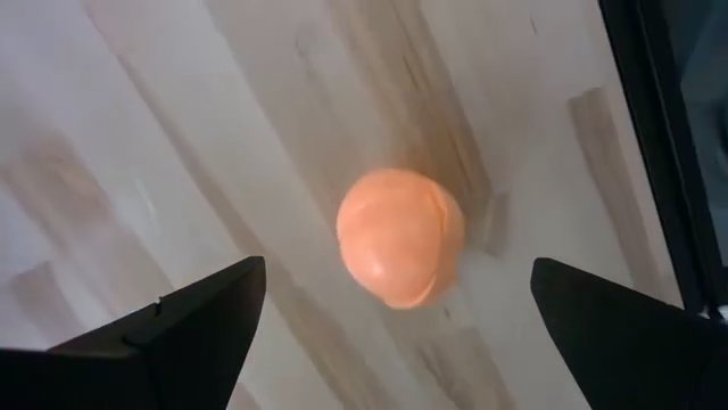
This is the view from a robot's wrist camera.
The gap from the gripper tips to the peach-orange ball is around 3.5 centimeters.
